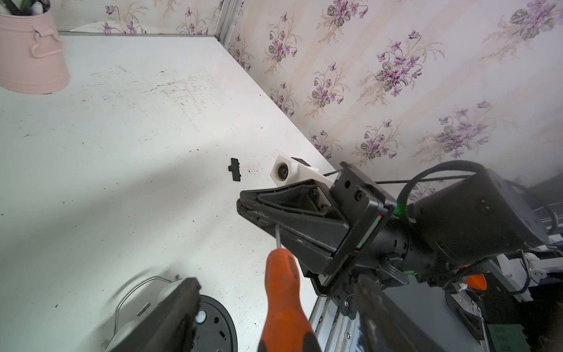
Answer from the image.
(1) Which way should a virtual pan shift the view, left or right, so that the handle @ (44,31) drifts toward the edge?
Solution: right
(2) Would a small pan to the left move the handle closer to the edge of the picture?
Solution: no
